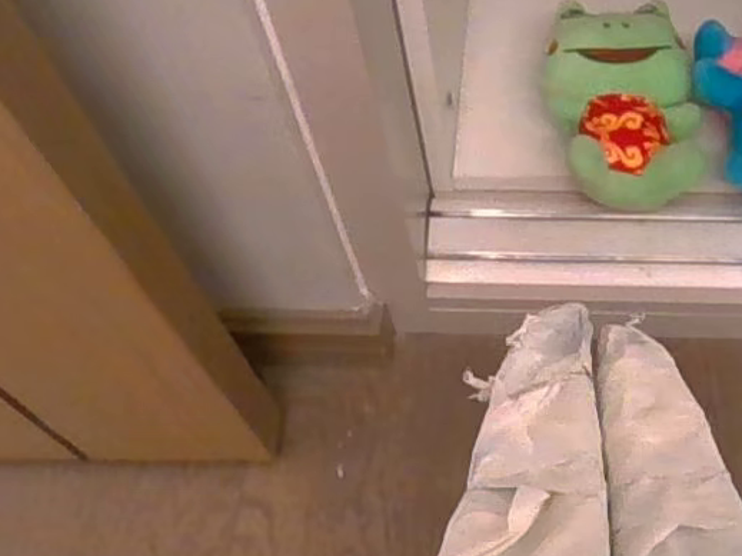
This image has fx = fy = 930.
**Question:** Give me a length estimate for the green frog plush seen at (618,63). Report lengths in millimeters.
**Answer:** 166 mm

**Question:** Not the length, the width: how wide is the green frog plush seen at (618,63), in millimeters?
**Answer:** 110 mm

